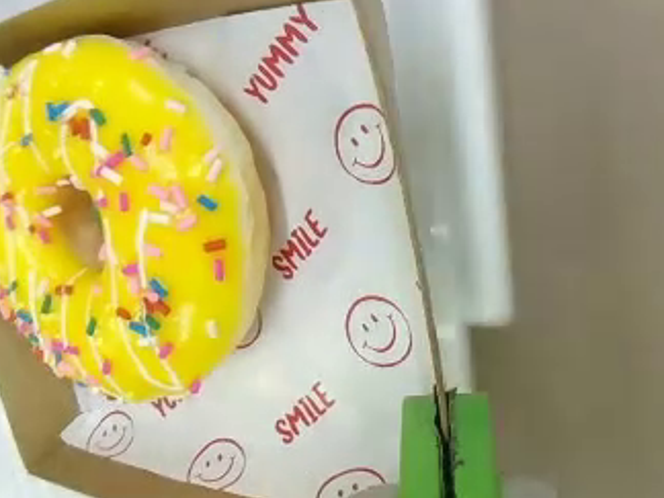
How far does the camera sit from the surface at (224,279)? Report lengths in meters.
About 0.158 m
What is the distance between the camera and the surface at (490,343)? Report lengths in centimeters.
About 25.0 cm
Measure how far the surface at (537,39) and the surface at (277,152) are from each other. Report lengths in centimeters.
About 10.3 cm
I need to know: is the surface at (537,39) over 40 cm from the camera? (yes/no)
No
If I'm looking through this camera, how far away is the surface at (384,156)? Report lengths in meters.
About 0.159 m
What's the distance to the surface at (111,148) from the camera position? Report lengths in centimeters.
About 15.7 cm
